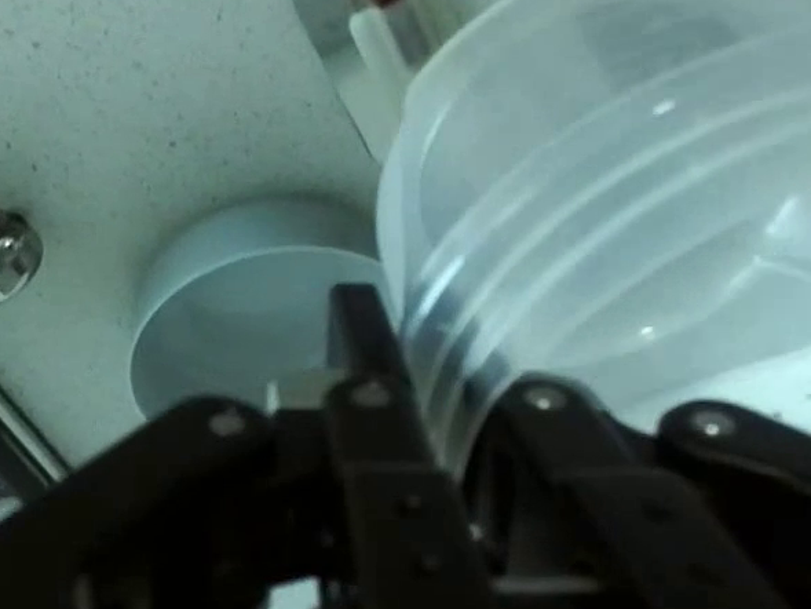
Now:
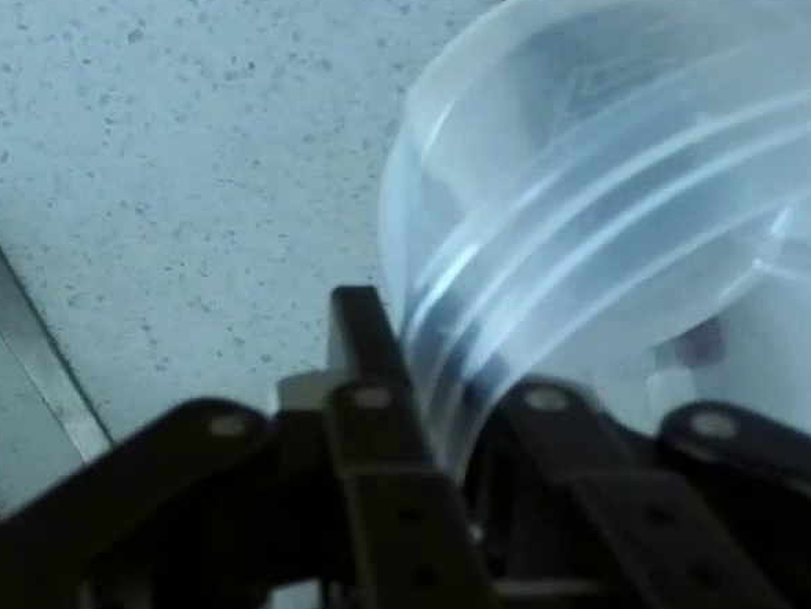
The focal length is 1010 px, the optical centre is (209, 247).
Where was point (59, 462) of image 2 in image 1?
out of view
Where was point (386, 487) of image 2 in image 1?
on the gripper
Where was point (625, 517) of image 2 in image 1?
on the gripper
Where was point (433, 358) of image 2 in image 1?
on the gripper
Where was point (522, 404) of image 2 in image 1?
on the gripper
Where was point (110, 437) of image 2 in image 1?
out of view
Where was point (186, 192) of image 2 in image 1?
out of view
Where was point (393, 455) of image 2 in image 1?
on the gripper
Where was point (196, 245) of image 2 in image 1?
out of view
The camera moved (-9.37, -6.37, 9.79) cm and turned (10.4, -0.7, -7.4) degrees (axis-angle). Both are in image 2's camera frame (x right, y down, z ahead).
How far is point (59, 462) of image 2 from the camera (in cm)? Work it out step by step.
In image 1: out of view, so can't triangulate
Estimated depth: about 43.6 cm
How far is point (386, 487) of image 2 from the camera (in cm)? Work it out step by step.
In image 1: it moves with the camera, so can't triangulate
Estimated depth: about 10.2 cm
